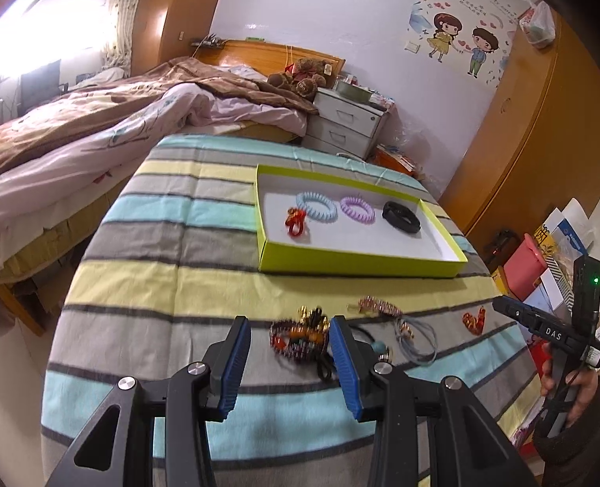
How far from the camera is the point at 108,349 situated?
112mm

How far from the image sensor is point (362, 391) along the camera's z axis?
6.7cm

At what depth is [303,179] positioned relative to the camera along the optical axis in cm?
31.9

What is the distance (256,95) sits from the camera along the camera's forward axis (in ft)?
3.437

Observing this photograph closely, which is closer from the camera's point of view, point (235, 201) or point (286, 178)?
point (235, 201)

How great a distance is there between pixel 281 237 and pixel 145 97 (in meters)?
0.927

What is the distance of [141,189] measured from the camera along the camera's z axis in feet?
0.793

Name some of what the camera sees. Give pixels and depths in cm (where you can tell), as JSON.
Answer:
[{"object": "lime-green box", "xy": [357, 261], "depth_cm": 22.2}, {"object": "red knot ornament", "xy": [294, 223], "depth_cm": 24.7}, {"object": "black band", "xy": [401, 216]}, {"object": "pink-gold clip", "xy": [378, 305], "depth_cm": 21.4}, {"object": "blue coil tie", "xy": [316, 207]}, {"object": "bed", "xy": [97, 133]}]

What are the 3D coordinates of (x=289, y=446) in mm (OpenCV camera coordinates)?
(-5, 123, 109)

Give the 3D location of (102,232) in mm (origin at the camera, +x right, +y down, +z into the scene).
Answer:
(-193, -15, 179)

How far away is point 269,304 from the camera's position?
0.187m

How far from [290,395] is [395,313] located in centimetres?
12.9

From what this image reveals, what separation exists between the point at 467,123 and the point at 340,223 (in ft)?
5.533

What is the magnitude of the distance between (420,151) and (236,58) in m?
1.693

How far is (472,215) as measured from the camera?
2.920 feet

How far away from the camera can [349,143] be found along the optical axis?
128.4cm

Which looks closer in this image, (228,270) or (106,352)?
(106,352)

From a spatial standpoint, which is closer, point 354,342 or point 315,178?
point 354,342
